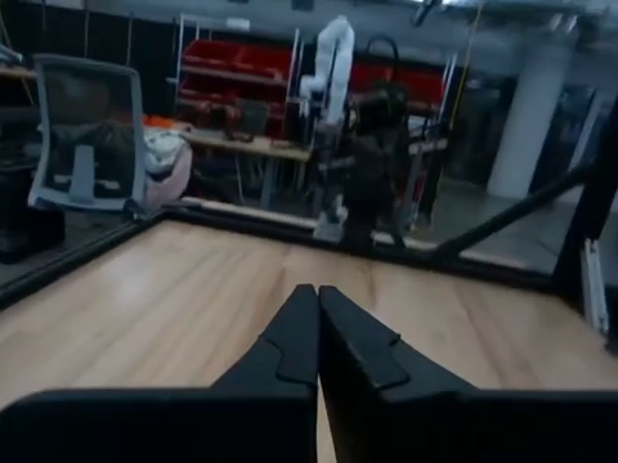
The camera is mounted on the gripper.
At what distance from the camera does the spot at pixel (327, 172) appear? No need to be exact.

23 inches

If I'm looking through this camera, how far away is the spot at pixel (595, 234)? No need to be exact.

28 inches

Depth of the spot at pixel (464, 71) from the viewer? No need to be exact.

170 inches

